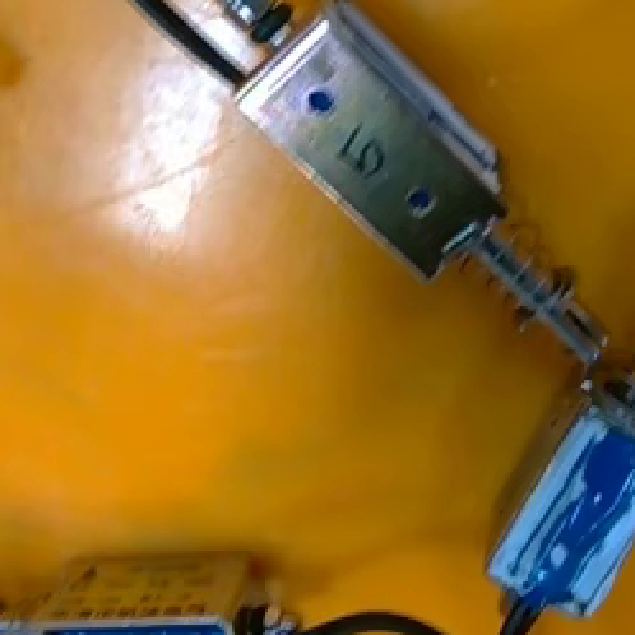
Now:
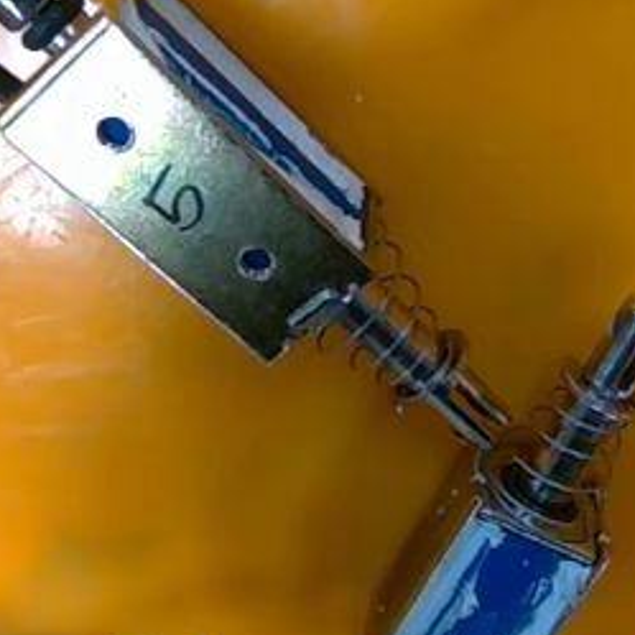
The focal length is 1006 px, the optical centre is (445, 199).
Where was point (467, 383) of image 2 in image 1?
[576, 309]
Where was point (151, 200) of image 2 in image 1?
[344, 153]
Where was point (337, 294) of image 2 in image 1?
[479, 227]
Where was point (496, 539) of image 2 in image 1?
[600, 434]
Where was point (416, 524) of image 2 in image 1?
[532, 436]
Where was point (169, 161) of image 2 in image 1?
[359, 124]
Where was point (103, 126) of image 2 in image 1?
[312, 97]
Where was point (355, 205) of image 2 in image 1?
[490, 162]
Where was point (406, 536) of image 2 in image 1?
[524, 448]
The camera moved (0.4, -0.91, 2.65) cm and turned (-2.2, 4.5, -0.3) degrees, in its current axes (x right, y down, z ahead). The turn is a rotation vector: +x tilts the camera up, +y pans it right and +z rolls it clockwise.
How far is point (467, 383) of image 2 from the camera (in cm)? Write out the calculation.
Match in image 1: (576, 309)
Lens distortion: small
Corrected for the turn = (576, 309) rotated by (2.2, -4.5, 0.3) degrees = (496, 270)
Parallax in y = 270 - 383 = -113 px
Pixels from centre = 270 - 199 = 71 px
Depth = (focal length × move down - pixels from centre × move ahead) / parallax = (1006 × (-0.91) - 71 × 2.65) / (-113) = (-915.46 - 188.15) / (-113) = -1103.61 / (-113) = 9.8 cm
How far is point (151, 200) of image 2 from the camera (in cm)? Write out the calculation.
Match in image 1: (344, 153)
Lens distortion: small
Corrected for the turn = (344, 153) rotated by (2.2, -4.5, 0.3) degrees = (263, 113)
Parallax in x = 263 - 151 = 112 px
Pixels from centre = 263 - 445 = -182 px
Depth = (focal length × move right - pixels from centre × move ahead) / parallax = (1006 × 0.4 - (-182) × 2.65) / 112 = (402.4 - (-482.3)) / 112 = 884.7 / 112 = 7.9 cm
